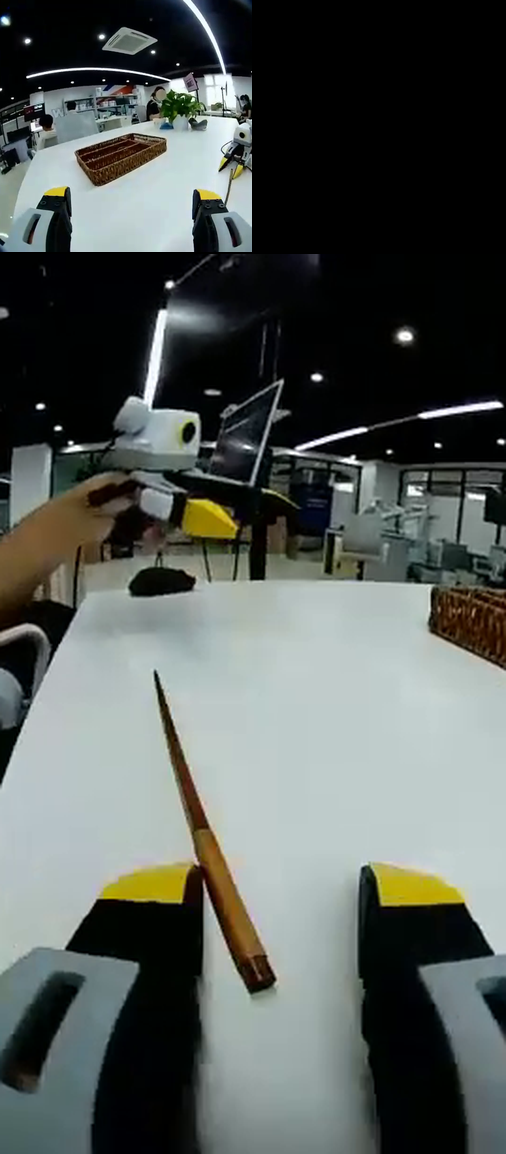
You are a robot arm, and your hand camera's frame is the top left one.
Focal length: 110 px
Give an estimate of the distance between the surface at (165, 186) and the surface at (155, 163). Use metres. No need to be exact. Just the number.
0.13
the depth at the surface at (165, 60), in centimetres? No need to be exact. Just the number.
353
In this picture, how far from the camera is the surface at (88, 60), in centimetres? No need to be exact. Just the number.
302
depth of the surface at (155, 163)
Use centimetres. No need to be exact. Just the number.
36
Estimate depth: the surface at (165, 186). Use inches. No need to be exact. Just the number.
9
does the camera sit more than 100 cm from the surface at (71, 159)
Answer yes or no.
No.
